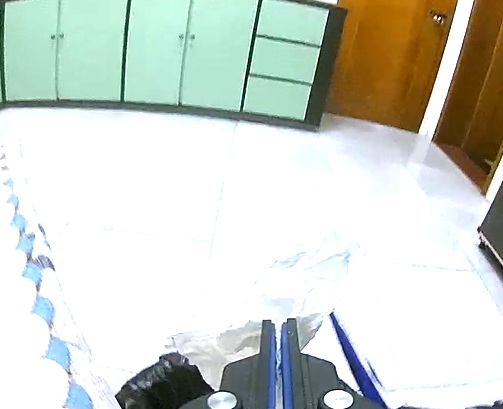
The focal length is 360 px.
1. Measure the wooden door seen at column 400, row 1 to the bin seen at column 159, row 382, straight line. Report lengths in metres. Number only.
2.6
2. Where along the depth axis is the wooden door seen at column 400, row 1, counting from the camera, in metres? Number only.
2.1
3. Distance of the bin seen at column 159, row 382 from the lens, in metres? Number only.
0.4
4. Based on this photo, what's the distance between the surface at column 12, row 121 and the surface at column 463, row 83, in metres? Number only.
3.0
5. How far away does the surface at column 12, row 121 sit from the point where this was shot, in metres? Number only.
1.8
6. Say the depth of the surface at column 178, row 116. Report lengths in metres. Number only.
2.0
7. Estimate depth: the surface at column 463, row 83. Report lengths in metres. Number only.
2.2
